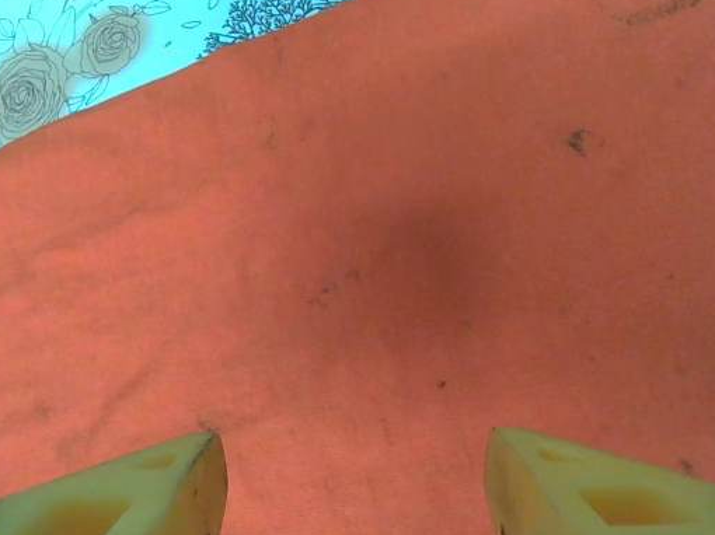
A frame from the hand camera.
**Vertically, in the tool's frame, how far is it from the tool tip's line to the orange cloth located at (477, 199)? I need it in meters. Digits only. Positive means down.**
-0.016

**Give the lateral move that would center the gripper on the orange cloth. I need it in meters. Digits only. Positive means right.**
0.038

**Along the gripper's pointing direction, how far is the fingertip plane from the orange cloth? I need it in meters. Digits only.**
0.084

